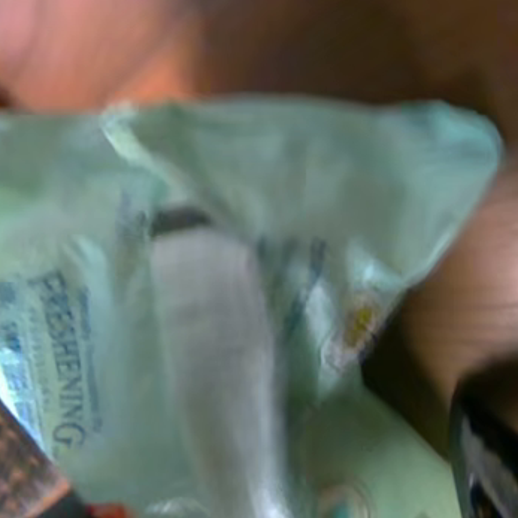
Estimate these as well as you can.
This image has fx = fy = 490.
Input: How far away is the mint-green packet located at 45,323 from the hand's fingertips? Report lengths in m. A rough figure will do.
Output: 0.05
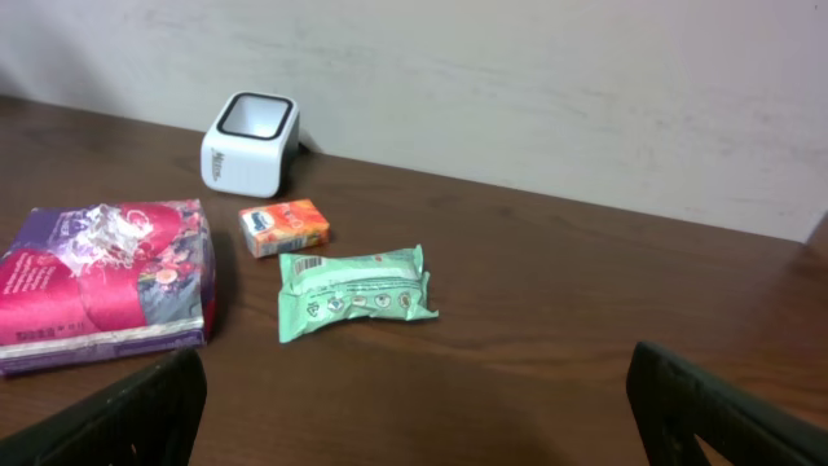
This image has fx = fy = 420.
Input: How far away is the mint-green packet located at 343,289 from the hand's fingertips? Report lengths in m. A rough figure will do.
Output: 0.23
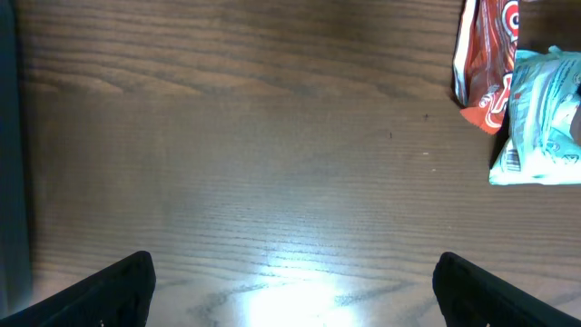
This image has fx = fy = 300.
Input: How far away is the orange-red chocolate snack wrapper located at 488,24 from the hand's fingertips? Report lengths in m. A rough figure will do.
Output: 0.30
